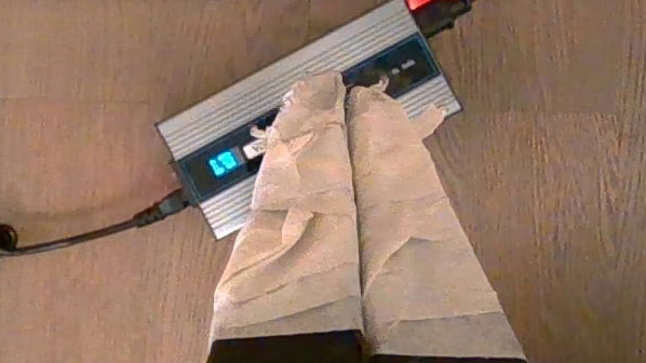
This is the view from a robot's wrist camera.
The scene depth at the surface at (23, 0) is 56.8 cm.
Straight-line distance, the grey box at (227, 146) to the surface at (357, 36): 13.1 cm.
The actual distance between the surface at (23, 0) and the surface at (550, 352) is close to 53.8 cm.
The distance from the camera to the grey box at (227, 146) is 53.7 cm.
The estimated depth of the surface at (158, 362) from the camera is 59.9 cm.
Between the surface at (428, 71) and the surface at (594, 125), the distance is 16.7 cm.
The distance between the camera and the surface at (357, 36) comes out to 53.9 cm.
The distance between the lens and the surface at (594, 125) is 61.0 cm.
